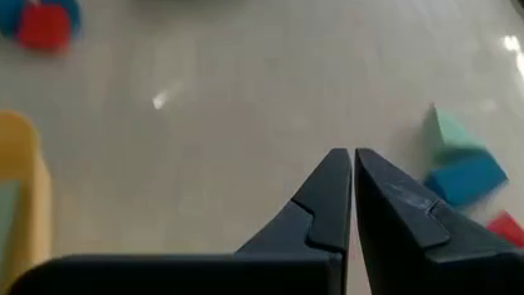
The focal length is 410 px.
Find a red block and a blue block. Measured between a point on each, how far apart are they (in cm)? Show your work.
Red block: at (42, 34), depth ≈ 34.8 cm
Blue block: at (465, 180), depth ≈ 31.9 cm
Gap in the image plane ≈ 37.0 cm
Depth gap = 34.8 - 31.9 = 2.9 cm
Distance = sqrt(gap in the image plane^2 + depth gap^2) = sqrt(37.0^2 + 2.9^2) = 37.1 cm
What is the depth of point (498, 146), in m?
0.380
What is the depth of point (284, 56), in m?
0.403
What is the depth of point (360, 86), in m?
0.395
